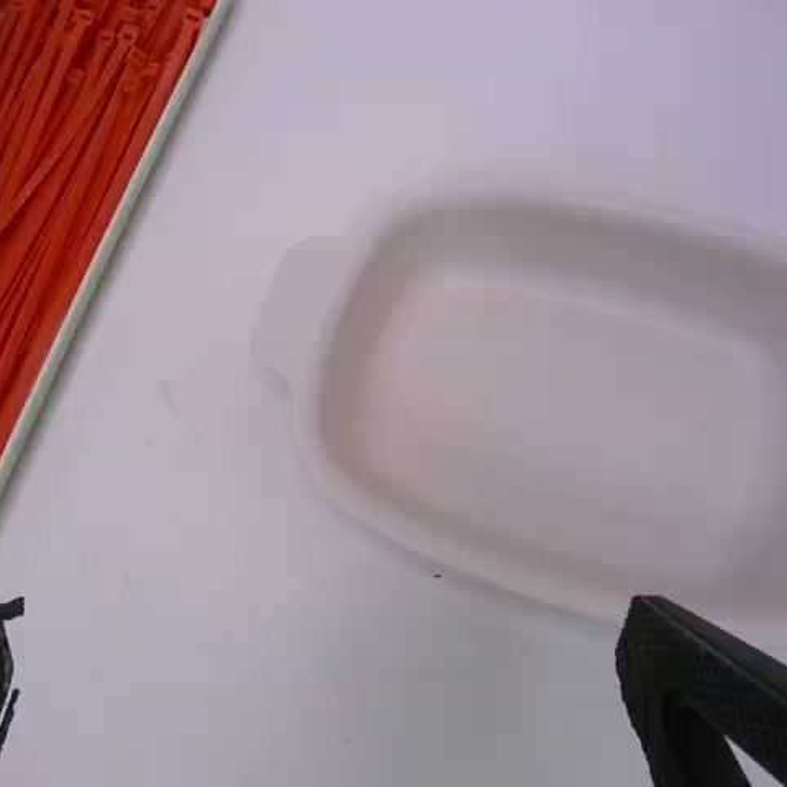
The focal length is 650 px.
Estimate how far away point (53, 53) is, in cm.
33.7
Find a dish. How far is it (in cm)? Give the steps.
Location: (559, 412)
Edge pixels: (513, 591), (598, 210)
Apparent span = √((598 − 513)² + (591 − 210)²) = 390 px
Actual span ≈ 14.4 cm
Distance from the camera = focal length × actual span / apparent span = 650 × 14.4 / 390 = 24.0 cm
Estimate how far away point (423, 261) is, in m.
0.272
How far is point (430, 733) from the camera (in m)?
0.235
